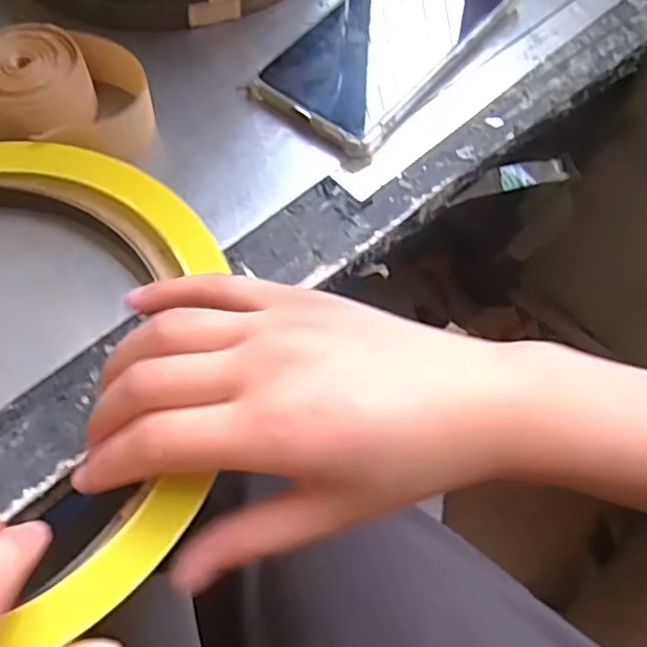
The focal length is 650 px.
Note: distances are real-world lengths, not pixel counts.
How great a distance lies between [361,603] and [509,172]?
0.278 meters

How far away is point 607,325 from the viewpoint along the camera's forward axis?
3.591 feet

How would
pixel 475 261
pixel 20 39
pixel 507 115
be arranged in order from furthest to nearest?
pixel 475 261, pixel 507 115, pixel 20 39

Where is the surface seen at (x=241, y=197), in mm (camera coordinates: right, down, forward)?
(-41, -64, 325)

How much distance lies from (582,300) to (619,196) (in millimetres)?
250

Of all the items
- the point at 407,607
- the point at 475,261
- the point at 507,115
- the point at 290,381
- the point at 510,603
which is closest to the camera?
the point at 290,381

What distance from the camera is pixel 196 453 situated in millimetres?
211

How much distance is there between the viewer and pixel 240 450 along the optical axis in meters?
0.209

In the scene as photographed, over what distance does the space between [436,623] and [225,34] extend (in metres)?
0.384

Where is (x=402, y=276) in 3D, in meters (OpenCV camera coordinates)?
(0.147, -0.087, 1.217)

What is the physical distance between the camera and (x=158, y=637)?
0.770 meters

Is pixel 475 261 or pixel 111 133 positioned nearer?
pixel 111 133

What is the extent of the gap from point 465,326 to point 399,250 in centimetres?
18.1

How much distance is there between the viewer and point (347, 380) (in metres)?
0.223

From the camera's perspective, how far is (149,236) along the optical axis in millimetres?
289

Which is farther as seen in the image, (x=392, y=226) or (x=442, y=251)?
(x=442, y=251)

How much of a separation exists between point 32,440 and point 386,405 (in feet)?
0.485

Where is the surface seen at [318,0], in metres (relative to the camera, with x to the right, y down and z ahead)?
(-0.003, -0.201, 0.398)

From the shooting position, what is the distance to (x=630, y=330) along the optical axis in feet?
3.505

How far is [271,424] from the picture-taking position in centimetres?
20.9

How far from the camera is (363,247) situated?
318mm

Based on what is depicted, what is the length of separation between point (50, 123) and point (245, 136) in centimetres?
9.7

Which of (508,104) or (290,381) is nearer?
(290,381)
